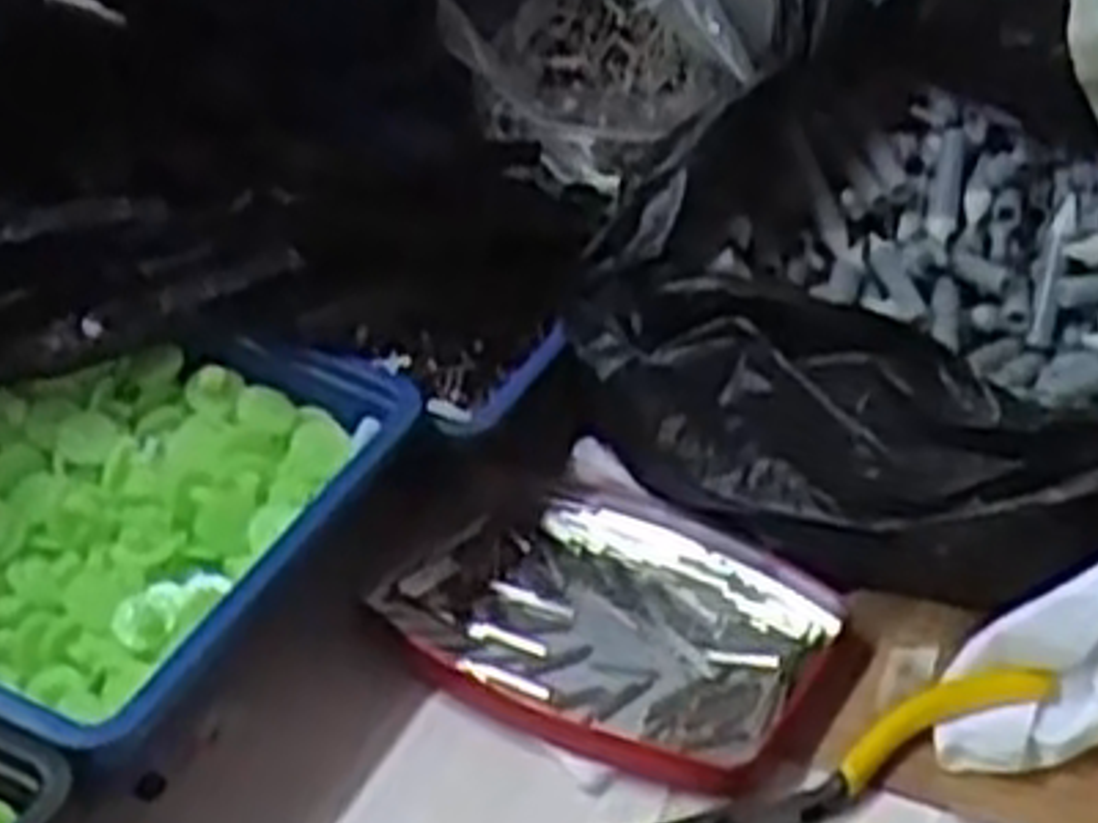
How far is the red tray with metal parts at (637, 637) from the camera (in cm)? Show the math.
Edges: (393, 576), (781, 754)
Actual size ≈ 11.5 cm
Apparent size = √((781 − 393)² + (754 − 576)²) = 427 px
Focal length ≈ 1780 px
Depth = focal length × actual size ÷ apparent size = 1780 × 11.5 ÷ 427 = 47.9 cm
